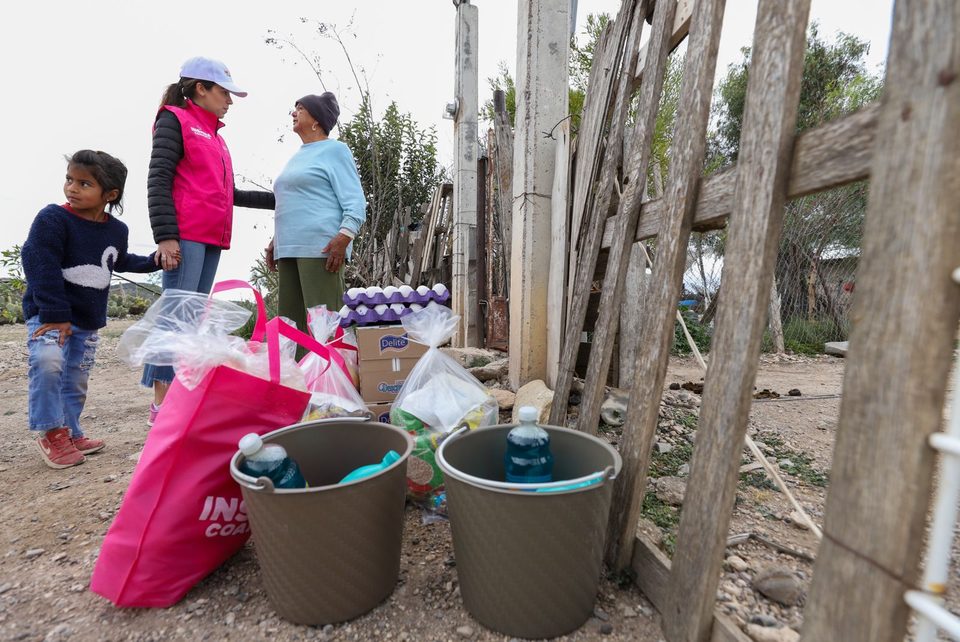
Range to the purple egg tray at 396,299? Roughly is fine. 1649 mm, roughly.
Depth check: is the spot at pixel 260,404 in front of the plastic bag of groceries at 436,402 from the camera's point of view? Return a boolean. True
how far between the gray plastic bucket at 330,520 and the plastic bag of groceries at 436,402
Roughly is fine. About 416 mm.
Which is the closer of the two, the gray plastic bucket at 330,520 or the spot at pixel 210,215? That's the gray plastic bucket at 330,520.
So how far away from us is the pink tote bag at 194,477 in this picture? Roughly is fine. About 1000 mm from the camera.
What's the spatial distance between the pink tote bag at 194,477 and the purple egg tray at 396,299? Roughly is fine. It's about 772 mm.
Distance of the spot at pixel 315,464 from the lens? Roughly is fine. Depth: 1128 mm.
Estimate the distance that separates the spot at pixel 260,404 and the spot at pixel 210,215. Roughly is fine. I'd say 775 mm.
